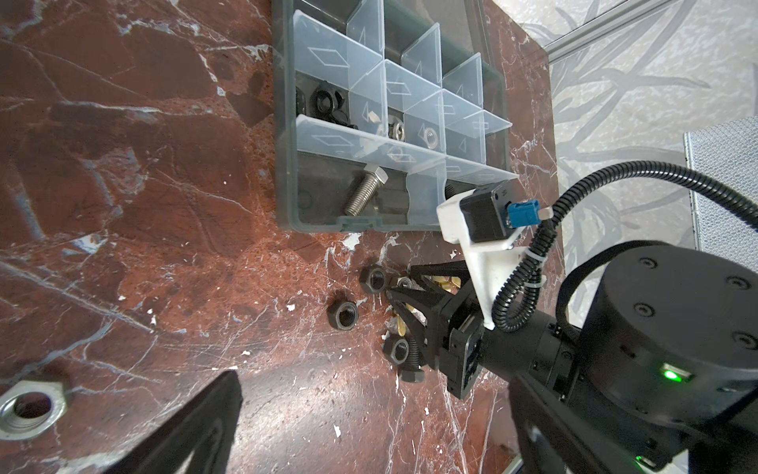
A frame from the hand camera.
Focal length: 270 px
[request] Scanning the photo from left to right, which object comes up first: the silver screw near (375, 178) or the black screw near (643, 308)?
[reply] the silver screw
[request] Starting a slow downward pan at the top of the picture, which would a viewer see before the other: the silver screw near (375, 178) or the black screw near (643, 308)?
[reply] the silver screw
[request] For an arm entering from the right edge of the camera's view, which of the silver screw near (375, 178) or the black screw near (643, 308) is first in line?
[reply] the black screw
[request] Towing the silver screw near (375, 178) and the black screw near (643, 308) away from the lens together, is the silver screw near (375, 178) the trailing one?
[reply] no
